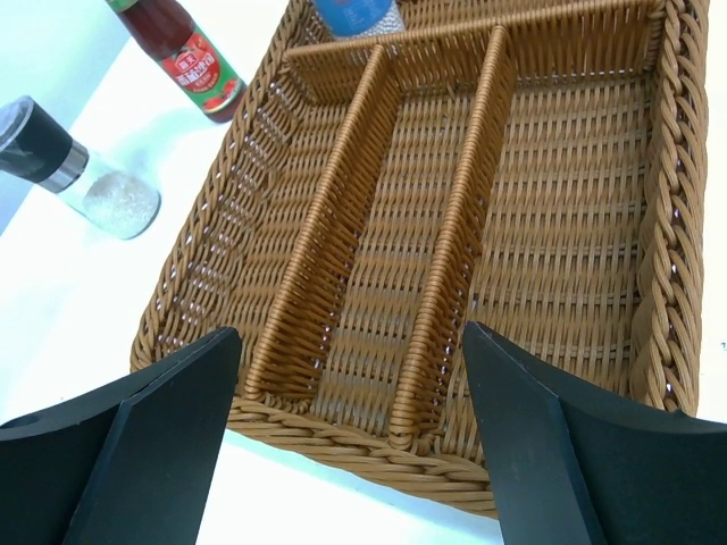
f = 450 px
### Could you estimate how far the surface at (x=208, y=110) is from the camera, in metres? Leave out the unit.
0.441

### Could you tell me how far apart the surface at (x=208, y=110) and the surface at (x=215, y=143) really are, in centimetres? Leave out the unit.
3.2

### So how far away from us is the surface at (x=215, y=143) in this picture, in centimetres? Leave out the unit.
44.7

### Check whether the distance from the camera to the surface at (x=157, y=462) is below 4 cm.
Nope.

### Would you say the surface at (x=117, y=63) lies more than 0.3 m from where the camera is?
Yep.

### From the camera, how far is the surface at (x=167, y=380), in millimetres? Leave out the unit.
96

